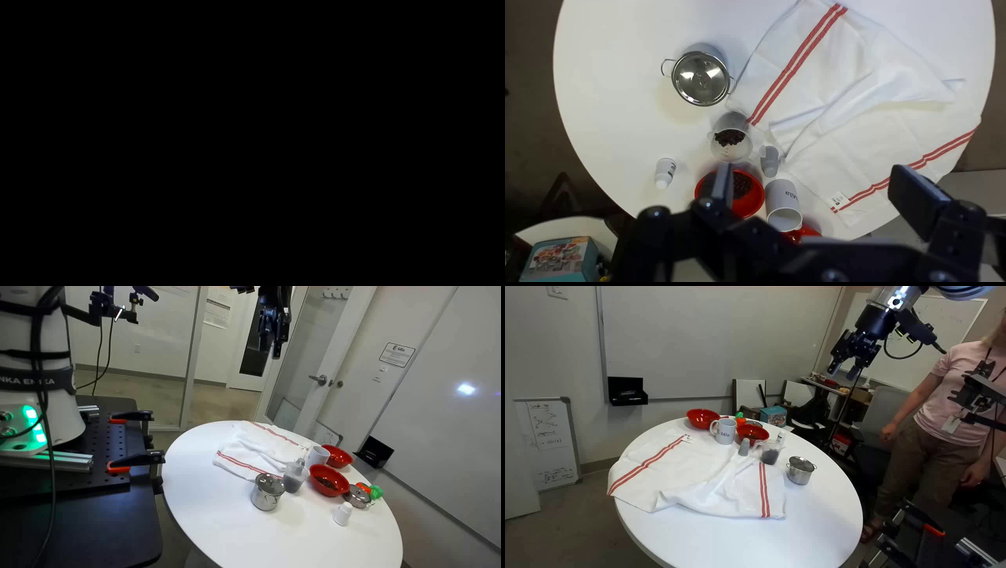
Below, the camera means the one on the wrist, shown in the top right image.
Given the towel at (x=853, y=144) and the lidded pot at (x=700, y=80), the farther one from the lens is the towel.
As the crow flies, the mug at (x=781, y=195) to the round white table at (x=610, y=78) is 0.445 m.
The 3D distance between the lidded pot at (x=700, y=80) and the towel at (x=853, y=144) comes to 0.384 m.
Looking through the camera, the round white table at (x=610, y=78) is about 0.569 m away.
In reality, the lidded pot at (x=700, y=80) is 0.101 m wide.
